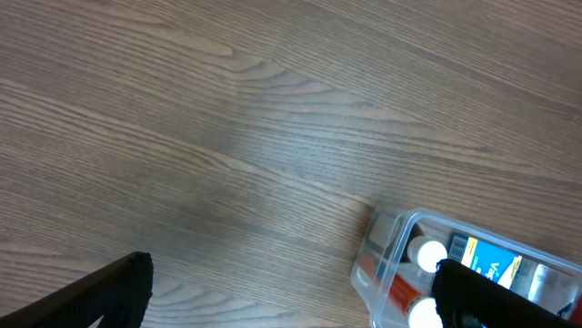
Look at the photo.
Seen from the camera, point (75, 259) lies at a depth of 329 millimetres.
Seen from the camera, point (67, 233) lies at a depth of 327 millimetres.
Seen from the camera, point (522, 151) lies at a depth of 416 millimetres.
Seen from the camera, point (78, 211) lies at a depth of 328 millimetres.
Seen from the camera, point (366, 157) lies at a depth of 379 millimetres.
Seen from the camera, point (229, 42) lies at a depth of 349 millimetres.
